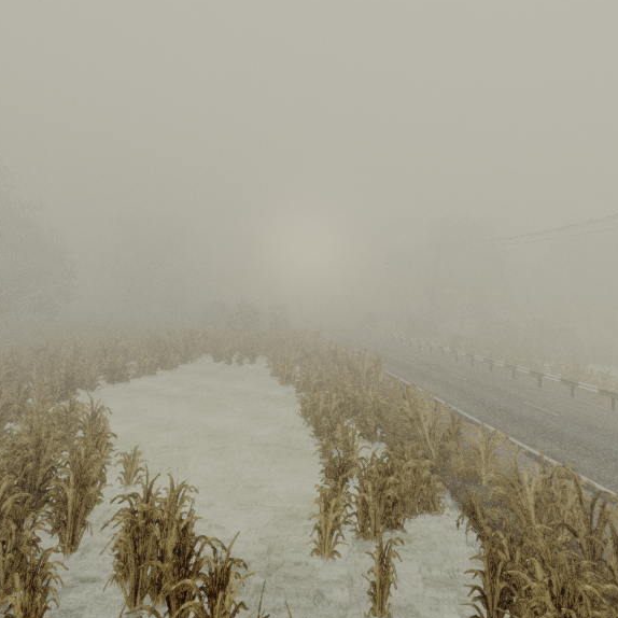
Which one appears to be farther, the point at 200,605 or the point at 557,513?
the point at 557,513

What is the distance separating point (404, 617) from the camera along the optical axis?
5724 millimetres

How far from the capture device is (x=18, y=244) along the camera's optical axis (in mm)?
31841

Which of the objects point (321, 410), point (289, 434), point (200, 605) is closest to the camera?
point (200, 605)

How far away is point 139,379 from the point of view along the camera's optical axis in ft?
63.4

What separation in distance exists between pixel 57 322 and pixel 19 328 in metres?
9.25

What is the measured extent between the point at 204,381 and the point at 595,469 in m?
18.4

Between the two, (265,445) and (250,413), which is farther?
(250,413)

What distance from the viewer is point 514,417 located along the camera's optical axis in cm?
1345

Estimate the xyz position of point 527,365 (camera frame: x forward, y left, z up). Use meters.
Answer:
(23.19, -14.88, -3.85)

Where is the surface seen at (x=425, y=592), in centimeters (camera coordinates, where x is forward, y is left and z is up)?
(625, -208, -502)

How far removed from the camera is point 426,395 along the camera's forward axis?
54.3ft

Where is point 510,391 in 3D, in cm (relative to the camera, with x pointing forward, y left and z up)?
(1735, -1026, -418)

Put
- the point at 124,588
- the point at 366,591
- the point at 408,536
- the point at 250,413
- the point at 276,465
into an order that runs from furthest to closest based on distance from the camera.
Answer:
the point at 250,413, the point at 276,465, the point at 408,536, the point at 366,591, the point at 124,588

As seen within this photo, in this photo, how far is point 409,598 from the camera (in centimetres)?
612

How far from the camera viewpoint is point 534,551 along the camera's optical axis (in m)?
5.32

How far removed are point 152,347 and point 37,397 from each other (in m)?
9.07

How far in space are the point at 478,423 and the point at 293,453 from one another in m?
6.99

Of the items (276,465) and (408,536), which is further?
(276,465)

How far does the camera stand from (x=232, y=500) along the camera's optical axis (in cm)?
911
